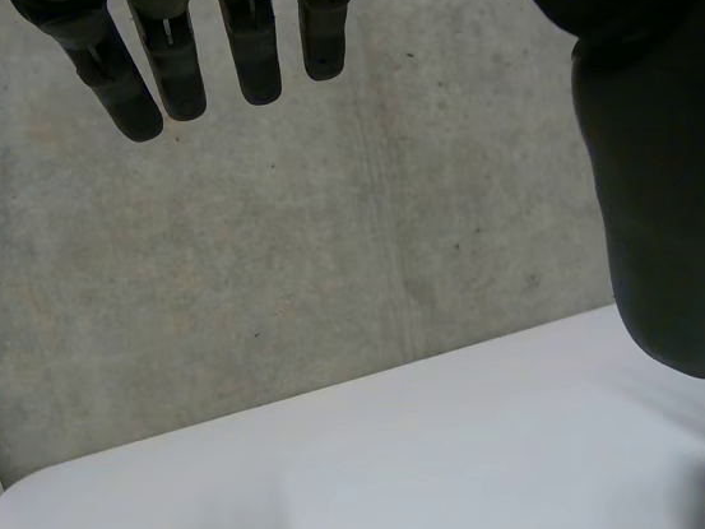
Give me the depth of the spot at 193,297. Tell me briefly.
Along the camera's viewing axis, the spot at 193,297 is 65.1 cm out.
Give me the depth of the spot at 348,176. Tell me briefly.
Along the camera's viewing axis, the spot at 348,176 is 67.5 cm out.
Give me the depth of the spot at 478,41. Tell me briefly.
Along the camera's viewing axis, the spot at 478,41 is 68.8 cm out.
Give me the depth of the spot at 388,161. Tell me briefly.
Along the camera's viewing axis, the spot at 388,161 is 68.5 cm out.
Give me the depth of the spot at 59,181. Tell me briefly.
Along the camera's viewing axis, the spot at 59,181 is 59.1 cm out.
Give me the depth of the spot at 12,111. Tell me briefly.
Along the camera's viewing axis, the spot at 12,111 is 56.7 cm out.
